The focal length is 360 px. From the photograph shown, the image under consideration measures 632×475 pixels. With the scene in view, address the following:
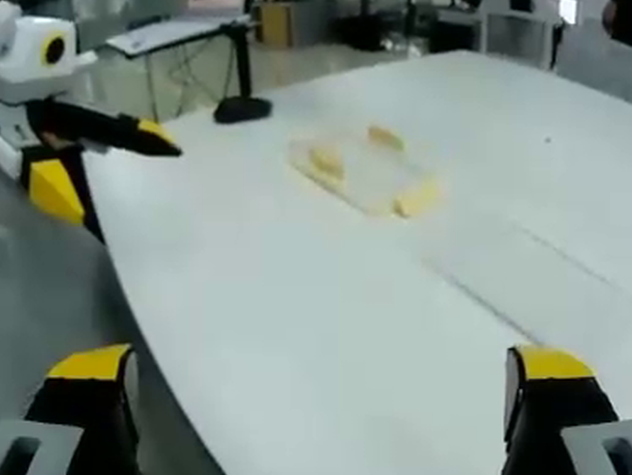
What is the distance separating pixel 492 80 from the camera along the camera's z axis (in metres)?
0.760

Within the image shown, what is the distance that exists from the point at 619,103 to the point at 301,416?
106.6 centimetres

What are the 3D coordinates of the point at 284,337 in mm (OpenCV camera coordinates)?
(-22, 71, 245)

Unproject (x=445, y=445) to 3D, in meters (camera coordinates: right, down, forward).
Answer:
(0.074, 0.125, 0.176)

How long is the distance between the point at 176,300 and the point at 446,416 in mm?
215

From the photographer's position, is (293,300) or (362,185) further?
(362,185)

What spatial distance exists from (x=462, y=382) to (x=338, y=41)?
5498 millimetres

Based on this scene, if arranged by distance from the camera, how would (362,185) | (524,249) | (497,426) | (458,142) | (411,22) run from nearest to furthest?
1. (497,426)
2. (524,249)
3. (362,185)
4. (458,142)
5. (411,22)

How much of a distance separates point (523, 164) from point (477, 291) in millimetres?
255

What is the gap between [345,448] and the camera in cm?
18.1

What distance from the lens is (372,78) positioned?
0.746 meters

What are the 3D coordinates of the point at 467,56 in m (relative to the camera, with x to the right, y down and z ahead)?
(0.510, -0.586, 1.003)

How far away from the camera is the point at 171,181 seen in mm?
416

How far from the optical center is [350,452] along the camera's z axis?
17.9 centimetres

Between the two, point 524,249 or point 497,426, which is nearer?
point 497,426

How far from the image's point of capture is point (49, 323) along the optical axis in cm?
24.0

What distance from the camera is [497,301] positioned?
25.5cm

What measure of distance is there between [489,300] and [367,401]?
12.7 cm

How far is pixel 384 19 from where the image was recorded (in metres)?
4.550

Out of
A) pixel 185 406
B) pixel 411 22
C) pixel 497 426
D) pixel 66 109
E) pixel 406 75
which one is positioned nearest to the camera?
pixel 497 426

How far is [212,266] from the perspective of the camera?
0.303m

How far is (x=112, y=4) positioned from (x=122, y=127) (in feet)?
19.622

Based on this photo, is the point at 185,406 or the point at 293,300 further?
the point at 293,300
